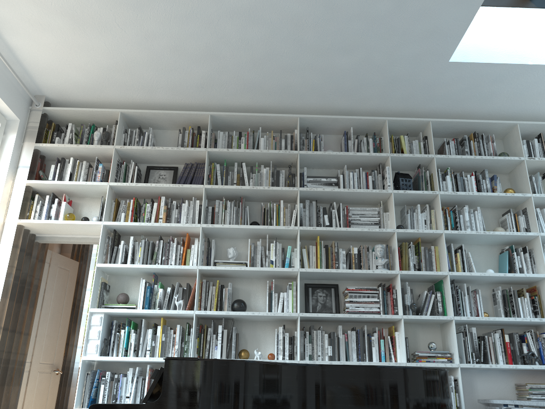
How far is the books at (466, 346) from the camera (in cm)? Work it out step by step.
Edge pixels: (461, 326), (469, 363)
True span ≈ 31.8 cm
Span in the image = √((469 − 461)² + (363 − 326)²) = 38 px
Focal length ≈ 470 px
Distance = focal length × true span ÷ span in the image = 470 × 31.8 ÷ 38 = 393.3 cm
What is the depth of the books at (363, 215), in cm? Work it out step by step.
Edge pixels: (348, 215), (379, 216)
True span ≈ 27.9 cm
Span in the image = √((379 − 348)² + (216 − 215)²) = 31 px
Distance = focal length × true span ÷ span in the image = 470 × 27.9 ÷ 31 = 423.0 cm
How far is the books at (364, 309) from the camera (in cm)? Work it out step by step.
Edge pixels: (343, 310), (379, 310)
True span ≈ 31.1 cm
Span in the image = 379 − 343 = 36 px
Distance = focal length × true span ÷ span in the image = 470 × 31.1 ÷ 36 = 406.0 cm
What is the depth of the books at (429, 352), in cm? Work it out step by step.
Edge pixels: (413, 352), (450, 352)
True span ≈ 30.8 cm
Span in the image = 450 − 413 = 37 px
Distance = focal length × true span ÷ span in the image = 470 × 30.8 ÷ 37 = 391.2 cm
